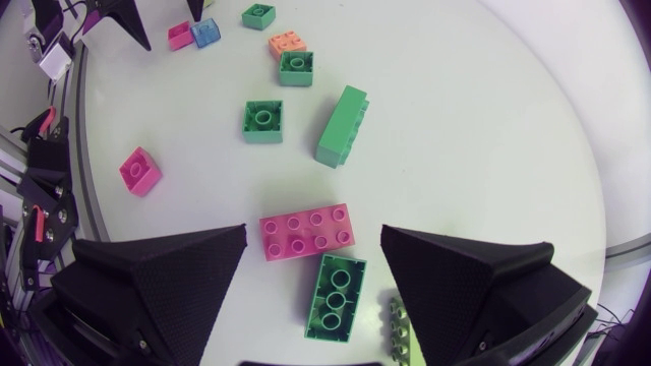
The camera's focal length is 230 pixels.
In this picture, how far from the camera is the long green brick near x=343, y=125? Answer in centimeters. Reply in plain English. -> It's roughly 17.1 centimetres from the lens.
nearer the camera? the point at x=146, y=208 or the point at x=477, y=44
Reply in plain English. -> The closer one is the point at x=146, y=208.
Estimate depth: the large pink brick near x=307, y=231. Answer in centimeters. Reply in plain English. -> I'd say 15.6 centimetres.
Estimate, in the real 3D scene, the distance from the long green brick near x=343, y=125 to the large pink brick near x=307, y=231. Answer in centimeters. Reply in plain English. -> They're about 8.2 centimetres apart.
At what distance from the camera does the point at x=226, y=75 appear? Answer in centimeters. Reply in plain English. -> Approximately 22.0 centimetres.
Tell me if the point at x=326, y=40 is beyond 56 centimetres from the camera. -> No.
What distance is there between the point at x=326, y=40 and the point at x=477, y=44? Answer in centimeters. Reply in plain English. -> approx 28.3 centimetres
